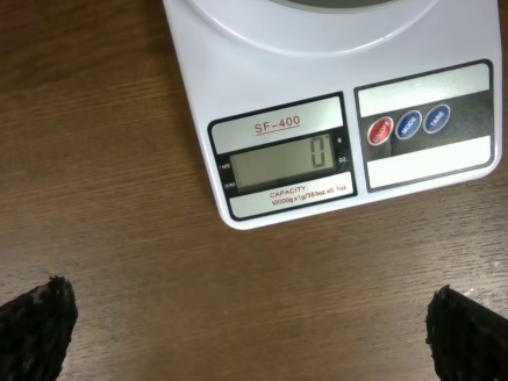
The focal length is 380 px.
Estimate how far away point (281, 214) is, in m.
0.20
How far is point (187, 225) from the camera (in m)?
0.22
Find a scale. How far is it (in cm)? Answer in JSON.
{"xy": [340, 54], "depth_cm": 17.6}
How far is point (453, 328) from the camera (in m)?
0.09
